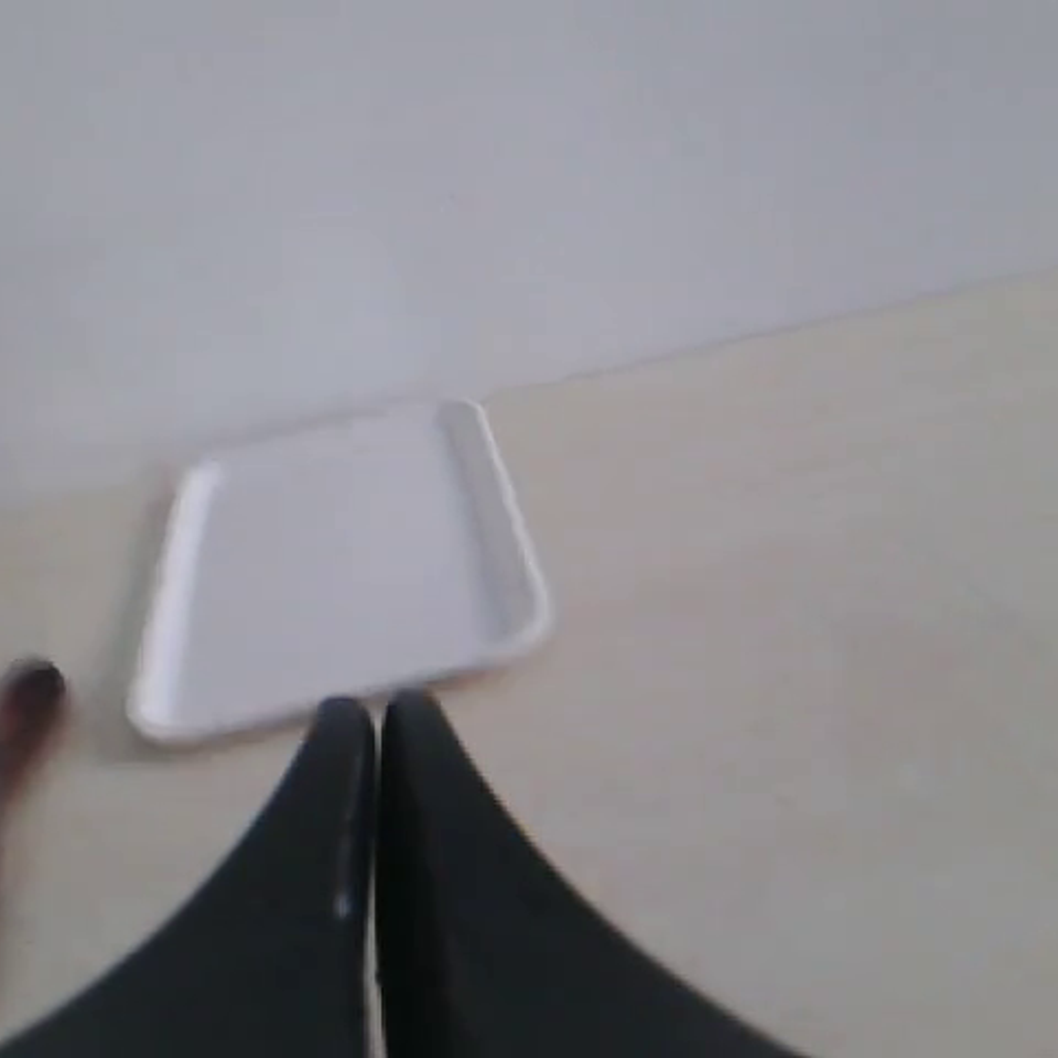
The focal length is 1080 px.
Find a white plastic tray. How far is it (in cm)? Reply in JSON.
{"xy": [351, 556], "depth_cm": 56.8}
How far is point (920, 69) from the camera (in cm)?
58.9
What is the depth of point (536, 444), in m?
0.627
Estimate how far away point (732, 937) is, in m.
0.327
